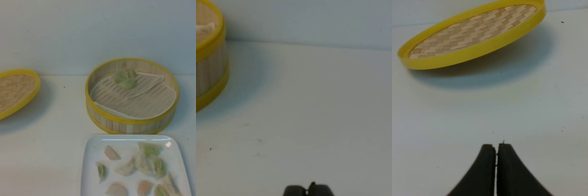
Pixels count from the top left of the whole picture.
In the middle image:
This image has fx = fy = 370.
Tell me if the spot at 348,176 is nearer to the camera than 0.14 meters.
no
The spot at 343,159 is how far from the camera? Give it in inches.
The depth is 14.5 inches.
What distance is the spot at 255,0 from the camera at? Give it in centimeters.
Approximately 56.2 centimeters.
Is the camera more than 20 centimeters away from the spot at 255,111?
yes
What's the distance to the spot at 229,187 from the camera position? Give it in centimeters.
Maybe 33.0 centimeters.
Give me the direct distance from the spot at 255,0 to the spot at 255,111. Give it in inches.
Roughly 8.1 inches in a straight line.
